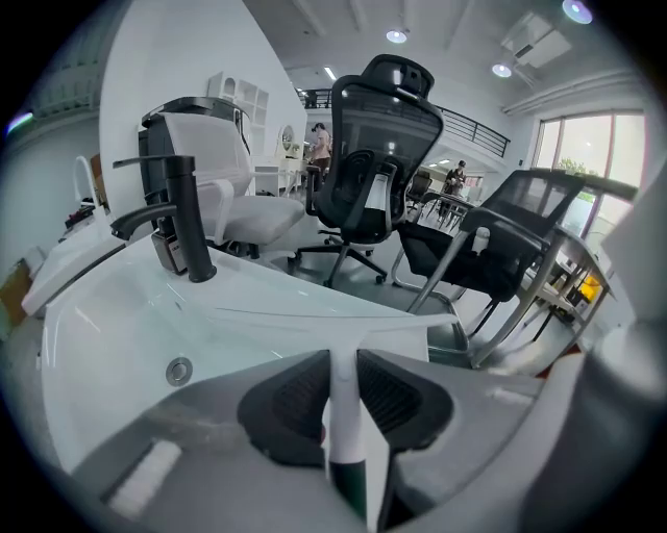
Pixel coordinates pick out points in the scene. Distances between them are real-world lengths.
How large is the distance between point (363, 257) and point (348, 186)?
0.478 m

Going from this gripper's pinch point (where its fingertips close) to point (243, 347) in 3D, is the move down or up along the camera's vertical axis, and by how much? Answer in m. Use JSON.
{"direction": "down", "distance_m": 0.026}

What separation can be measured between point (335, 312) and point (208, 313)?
0.146 meters

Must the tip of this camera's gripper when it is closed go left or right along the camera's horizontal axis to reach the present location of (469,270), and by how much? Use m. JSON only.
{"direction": "right", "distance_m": 0.420}

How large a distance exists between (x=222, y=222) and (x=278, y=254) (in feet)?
1.677

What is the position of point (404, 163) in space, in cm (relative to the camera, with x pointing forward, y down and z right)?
(60.6, -48.7, 31.1)

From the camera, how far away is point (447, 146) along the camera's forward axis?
3323 mm

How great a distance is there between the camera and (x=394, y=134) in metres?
0.501

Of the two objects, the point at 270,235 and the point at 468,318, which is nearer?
the point at 270,235

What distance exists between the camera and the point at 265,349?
0.139 meters

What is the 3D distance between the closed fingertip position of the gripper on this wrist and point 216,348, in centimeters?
14.1

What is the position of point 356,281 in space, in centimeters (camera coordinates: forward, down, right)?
(100.4, 7.3, 13.0)

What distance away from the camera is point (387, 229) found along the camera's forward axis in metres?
0.731

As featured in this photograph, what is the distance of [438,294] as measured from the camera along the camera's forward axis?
1.000 meters

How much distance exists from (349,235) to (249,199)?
563mm

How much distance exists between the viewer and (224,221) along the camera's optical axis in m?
0.440

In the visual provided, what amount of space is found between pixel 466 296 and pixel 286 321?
142.3cm

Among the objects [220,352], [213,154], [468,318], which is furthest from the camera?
[468,318]

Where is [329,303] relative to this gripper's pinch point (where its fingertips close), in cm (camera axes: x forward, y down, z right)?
(6.5, -1.6, -1.6)

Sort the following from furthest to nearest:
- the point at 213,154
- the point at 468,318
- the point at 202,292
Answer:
1. the point at 468,318
2. the point at 213,154
3. the point at 202,292

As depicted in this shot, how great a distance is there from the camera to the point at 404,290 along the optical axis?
1.003 metres

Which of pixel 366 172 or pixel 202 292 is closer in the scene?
pixel 202 292

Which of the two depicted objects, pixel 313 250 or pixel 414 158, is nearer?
pixel 414 158

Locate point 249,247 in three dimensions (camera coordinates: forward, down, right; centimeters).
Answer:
(76.7, -12.2, -46.1)

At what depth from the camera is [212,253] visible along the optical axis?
24.4cm

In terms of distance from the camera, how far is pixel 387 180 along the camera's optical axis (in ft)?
1.996

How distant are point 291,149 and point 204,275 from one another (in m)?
3.817
